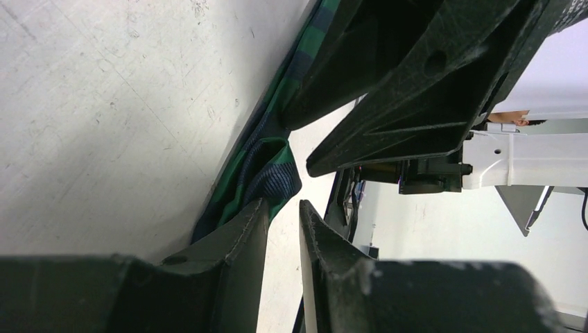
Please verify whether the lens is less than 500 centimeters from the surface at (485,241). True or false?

True.

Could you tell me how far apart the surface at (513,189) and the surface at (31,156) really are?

About 100.0 centimeters.

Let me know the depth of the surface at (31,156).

About 7.0 centimeters.

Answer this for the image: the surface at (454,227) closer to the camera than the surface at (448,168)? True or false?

False.

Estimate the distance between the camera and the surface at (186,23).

About 11.2 centimeters.

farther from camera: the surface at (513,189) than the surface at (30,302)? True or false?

True.

